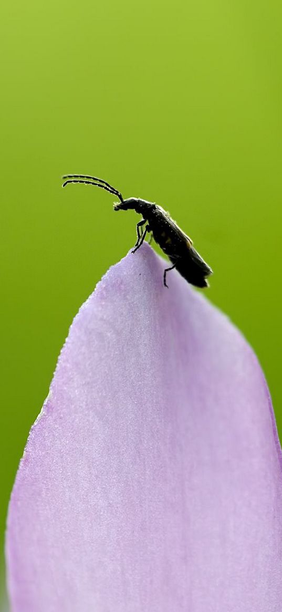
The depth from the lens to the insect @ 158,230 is 7.1cm.
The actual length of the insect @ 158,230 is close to 1.0cm.
